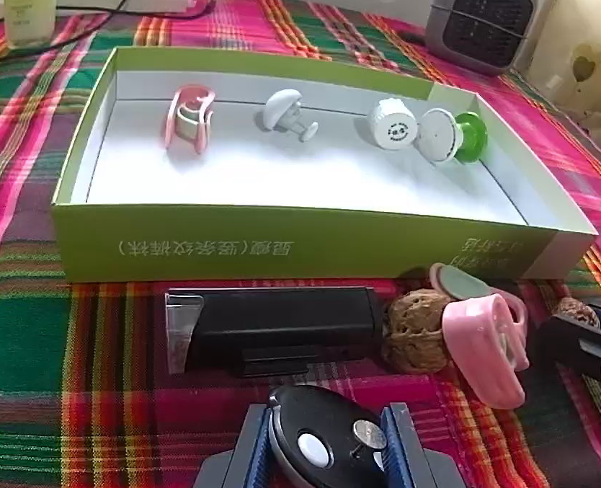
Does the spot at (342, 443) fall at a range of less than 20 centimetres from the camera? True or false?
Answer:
true
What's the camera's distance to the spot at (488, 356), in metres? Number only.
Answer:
0.127
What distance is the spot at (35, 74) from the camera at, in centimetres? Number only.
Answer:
26.1
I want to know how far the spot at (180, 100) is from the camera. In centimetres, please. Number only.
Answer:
22.5
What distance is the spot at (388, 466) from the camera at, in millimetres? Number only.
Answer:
97
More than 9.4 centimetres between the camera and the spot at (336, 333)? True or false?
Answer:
true
